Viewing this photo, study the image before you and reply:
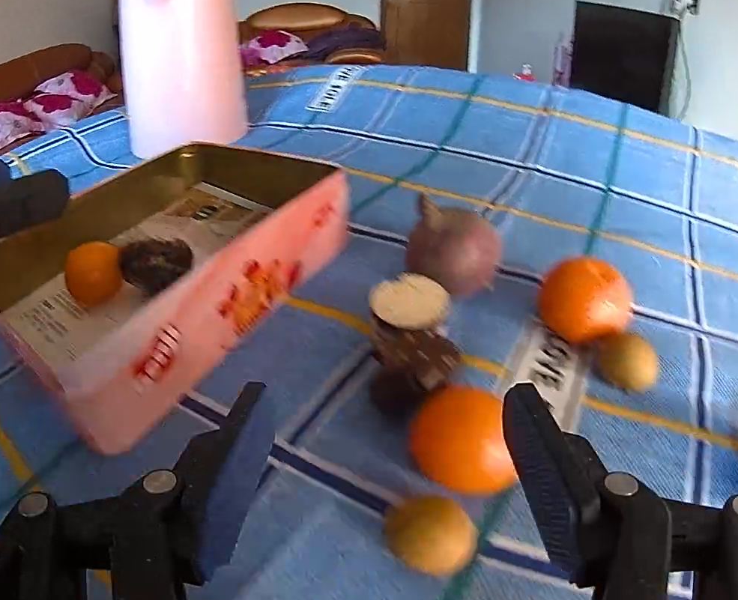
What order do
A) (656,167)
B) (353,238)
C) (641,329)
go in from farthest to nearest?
(656,167) → (353,238) → (641,329)

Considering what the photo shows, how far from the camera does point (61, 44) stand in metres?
2.407

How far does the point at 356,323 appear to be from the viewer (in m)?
0.224

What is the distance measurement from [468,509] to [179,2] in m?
0.455

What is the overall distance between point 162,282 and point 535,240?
227 mm

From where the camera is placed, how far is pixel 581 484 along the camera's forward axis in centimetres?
7.2

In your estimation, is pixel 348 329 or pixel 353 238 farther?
pixel 353 238

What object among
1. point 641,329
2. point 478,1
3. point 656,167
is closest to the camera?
point 641,329

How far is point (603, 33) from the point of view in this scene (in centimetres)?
149.6

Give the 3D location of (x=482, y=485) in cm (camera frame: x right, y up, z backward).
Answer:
(3.6, -6.1, -13.9)

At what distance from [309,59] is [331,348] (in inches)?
135.28

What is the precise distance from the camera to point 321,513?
0.144 m

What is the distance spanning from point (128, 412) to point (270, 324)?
0.086 meters

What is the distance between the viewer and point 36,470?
0.482 feet

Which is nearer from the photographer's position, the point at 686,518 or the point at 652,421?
the point at 686,518

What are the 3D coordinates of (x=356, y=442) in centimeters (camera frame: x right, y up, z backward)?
(-0.5, -5.4, -16.8)

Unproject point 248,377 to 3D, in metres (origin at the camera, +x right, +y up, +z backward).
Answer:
(-0.053, -0.034, -0.196)

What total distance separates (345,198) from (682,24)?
5.794 ft

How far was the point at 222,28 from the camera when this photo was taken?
1.271 ft

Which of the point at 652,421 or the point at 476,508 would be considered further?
the point at 652,421

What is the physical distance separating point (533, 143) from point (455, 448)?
13.08 inches

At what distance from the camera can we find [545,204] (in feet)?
1.074

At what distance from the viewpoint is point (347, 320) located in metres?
0.227
